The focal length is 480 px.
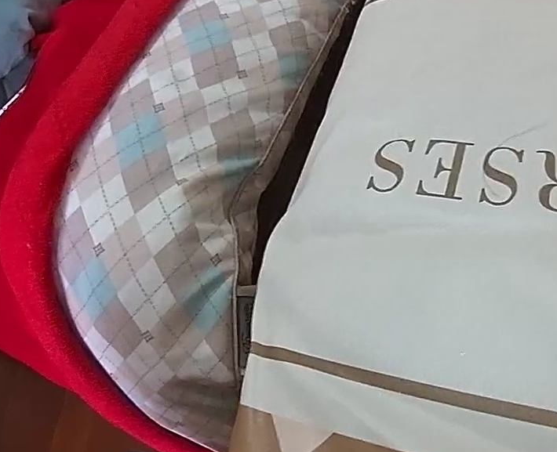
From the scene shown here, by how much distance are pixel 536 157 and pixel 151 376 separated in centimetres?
23.1

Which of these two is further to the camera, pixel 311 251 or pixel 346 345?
pixel 311 251

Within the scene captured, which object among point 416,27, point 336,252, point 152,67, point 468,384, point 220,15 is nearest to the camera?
point 468,384

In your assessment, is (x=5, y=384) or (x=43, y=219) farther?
(x=5, y=384)

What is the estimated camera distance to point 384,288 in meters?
0.167

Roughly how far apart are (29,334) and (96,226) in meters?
0.107

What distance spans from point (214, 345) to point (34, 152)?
15.9cm

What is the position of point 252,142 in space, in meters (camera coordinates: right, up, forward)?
(-0.017, 0.053, 0.299)

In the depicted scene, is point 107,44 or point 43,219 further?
point 107,44

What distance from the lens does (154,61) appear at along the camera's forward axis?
29.5cm

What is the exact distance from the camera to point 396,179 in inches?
7.48

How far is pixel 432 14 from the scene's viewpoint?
0.240 metres

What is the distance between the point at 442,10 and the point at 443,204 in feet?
0.441

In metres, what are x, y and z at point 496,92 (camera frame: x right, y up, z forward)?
(0.092, 0.063, 0.192)

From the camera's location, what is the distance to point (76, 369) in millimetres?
274

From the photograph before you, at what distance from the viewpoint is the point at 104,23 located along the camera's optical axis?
0.331 metres

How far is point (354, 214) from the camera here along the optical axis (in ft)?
0.624

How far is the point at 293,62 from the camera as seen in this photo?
1.061 feet

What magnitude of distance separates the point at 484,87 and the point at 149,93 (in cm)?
19.0

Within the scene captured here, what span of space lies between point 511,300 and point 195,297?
16.4 cm

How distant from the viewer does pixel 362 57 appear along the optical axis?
0.245m

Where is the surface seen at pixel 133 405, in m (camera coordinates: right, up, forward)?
(-0.102, -0.116, 0.300)

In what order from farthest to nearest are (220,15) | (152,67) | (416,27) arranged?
(220,15), (152,67), (416,27)
